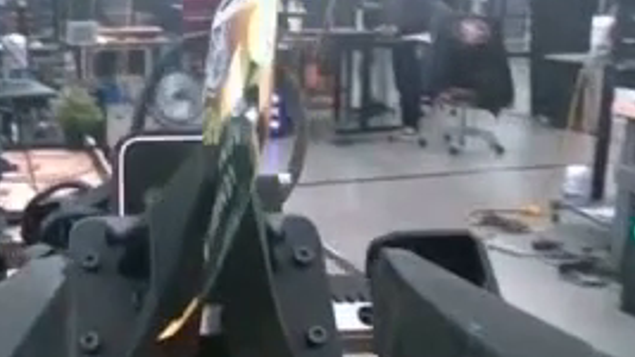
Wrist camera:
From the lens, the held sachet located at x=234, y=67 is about 0.151 metres away.
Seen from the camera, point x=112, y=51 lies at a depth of 4.711 metres.
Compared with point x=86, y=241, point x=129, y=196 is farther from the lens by 0.058 metres.
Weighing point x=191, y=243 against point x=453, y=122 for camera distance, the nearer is point x=191, y=243.
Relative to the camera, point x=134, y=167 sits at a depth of 0.274 metres.
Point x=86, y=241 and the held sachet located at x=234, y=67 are 0.090 metres apart.
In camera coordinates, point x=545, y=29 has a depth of 5.263 metres.
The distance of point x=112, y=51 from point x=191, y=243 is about 4.790 metres.
